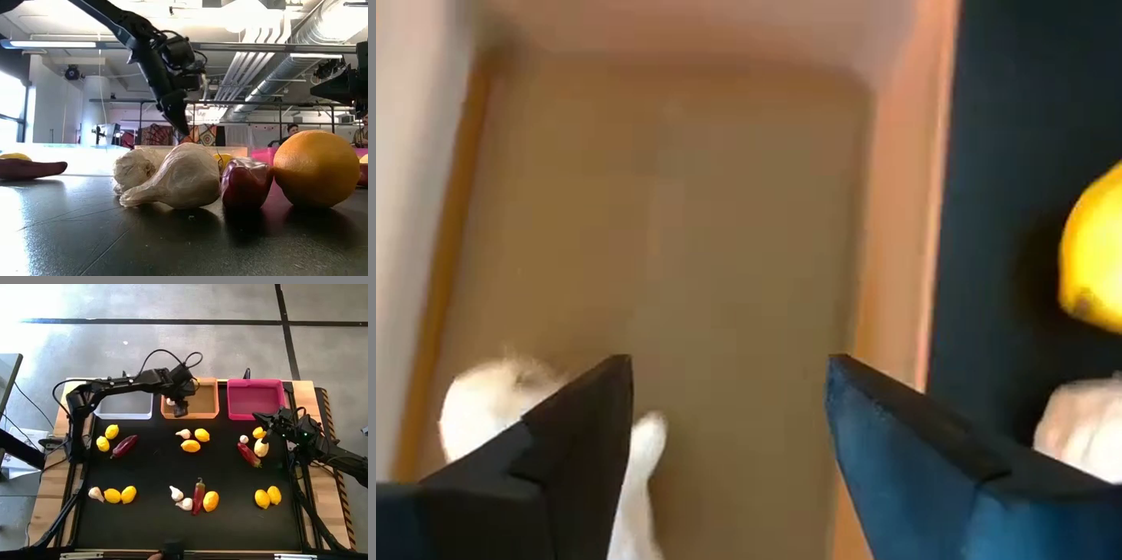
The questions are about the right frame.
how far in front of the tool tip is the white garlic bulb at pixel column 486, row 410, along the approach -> Around 5.1cm forward.
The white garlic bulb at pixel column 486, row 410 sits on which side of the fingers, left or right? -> My answer: left.
